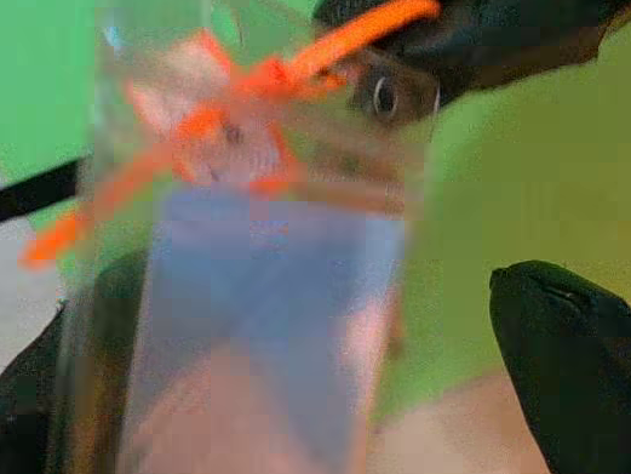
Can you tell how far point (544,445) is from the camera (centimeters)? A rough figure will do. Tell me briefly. The range from the camera to point (544,445) is 8 centimetres.
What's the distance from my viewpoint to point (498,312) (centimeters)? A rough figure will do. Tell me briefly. In camera coordinates, point (498,312) has a depth of 10 centimetres.
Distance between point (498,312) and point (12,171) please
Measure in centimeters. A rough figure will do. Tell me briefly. Point (498,312) and point (12,171) sit about 23 centimetres from each other.
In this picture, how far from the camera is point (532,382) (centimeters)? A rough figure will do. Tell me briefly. Point (532,382) appears at a camera distance of 9 centimetres.
